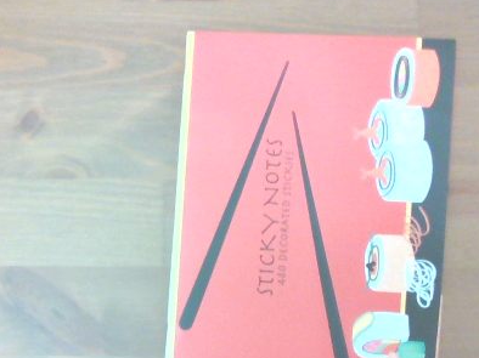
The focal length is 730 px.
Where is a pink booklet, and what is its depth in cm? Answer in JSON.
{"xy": [304, 220], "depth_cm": 36.3}
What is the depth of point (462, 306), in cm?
36.7
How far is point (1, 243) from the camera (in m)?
0.37
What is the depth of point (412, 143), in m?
0.36
